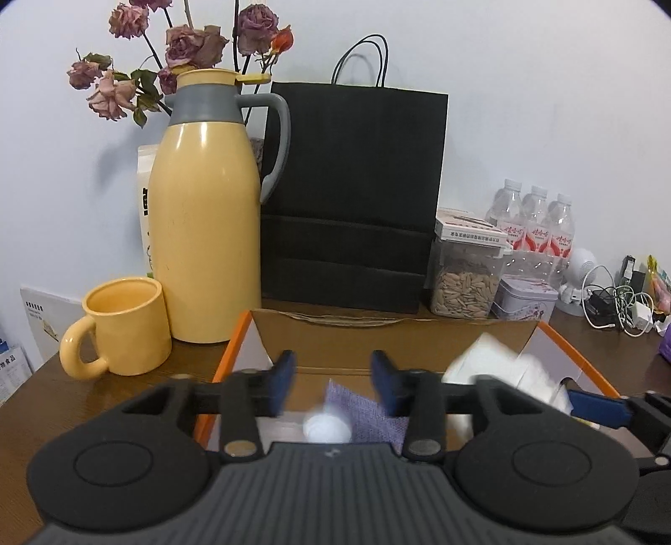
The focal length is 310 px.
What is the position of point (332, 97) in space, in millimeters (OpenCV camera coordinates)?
(-1, -254, 384)

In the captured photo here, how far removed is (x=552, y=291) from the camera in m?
0.434

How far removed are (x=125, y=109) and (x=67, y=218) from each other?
1.582 ft

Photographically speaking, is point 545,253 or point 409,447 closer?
point 409,447

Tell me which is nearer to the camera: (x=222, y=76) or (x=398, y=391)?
(x=398, y=391)

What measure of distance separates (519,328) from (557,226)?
31.6 centimetres

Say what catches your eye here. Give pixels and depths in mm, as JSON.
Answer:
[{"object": "black paper bag", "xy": [352, 189], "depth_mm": 423}, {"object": "seed jar", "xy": [466, 277], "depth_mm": 435}, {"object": "purple cloth", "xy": [357, 409], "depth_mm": 223}, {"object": "yellow mug", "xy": [122, 331], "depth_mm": 252}, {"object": "yellow thermos jug", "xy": [206, 227], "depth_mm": 303}, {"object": "tin", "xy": [524, 298], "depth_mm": 432}]

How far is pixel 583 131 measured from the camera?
43.2 cm

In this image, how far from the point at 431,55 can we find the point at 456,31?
0.080 m

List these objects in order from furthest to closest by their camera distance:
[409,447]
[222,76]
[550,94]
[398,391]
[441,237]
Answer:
1. [550,94]
2. [441,237]
3. [222,76]
4. [398,391]
5. [409,447]

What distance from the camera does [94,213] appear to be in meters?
0.573

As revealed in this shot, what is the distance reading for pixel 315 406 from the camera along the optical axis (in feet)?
0.894

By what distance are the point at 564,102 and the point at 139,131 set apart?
864 mm

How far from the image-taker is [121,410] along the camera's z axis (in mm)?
67

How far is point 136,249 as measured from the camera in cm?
59.8

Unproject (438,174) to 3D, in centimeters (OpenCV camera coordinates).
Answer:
(14.3, -14.4, 39.3)

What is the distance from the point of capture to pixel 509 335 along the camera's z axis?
0.313 metres

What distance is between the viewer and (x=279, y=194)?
0.436m
